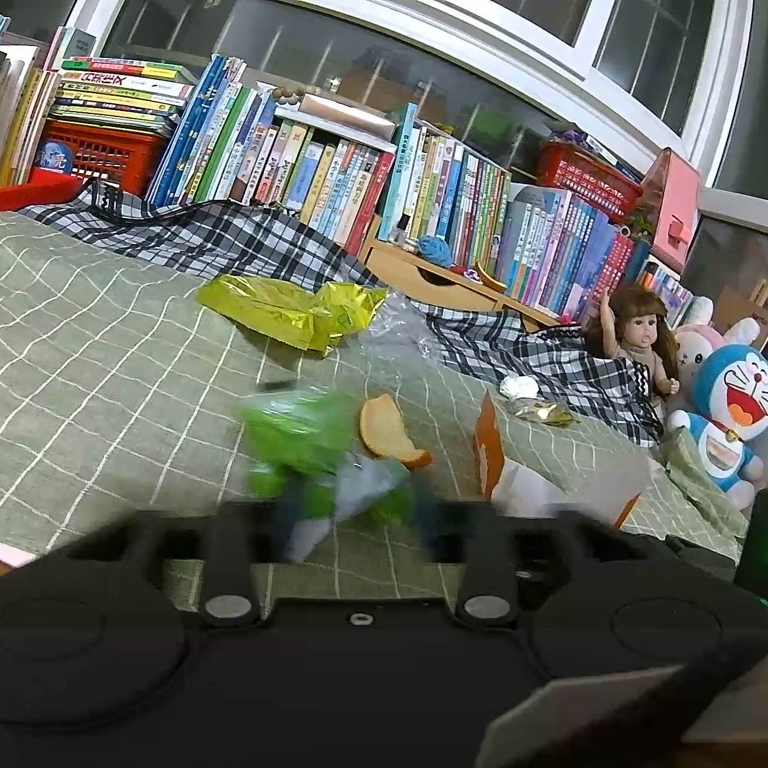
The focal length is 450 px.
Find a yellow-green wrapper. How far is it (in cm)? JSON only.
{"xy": [279, 310], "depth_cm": 34.4}
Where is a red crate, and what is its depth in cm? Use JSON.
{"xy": [565, 166], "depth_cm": 70.9}
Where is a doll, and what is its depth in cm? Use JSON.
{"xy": [630, 329], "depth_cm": 66.2}
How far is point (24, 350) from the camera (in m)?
0.223
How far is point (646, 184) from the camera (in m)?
0.764
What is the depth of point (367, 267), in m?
0.697
